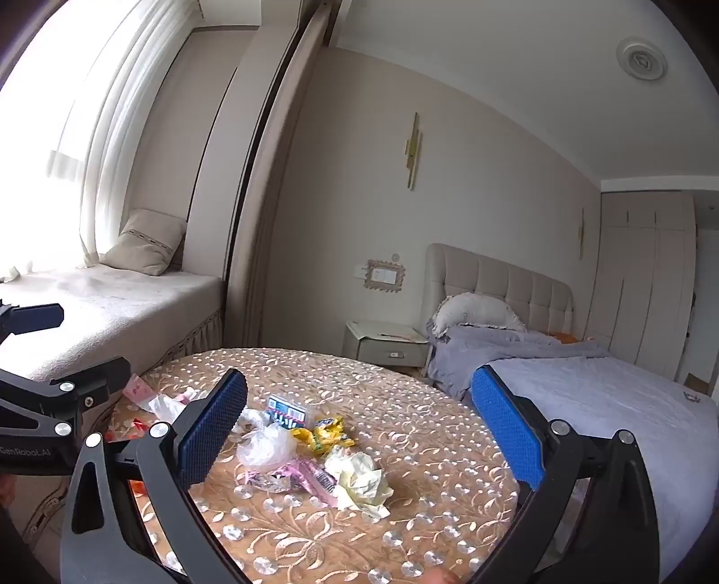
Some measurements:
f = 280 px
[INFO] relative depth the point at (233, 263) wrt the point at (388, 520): 90 centimetres
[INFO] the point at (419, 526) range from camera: 26 centimetres
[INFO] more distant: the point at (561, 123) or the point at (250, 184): the point at (561, 123)
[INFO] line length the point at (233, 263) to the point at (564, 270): 299 centimetres
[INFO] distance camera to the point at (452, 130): 183 centimetres
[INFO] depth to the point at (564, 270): 234 centimetres
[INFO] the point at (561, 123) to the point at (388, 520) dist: 319 centimetres
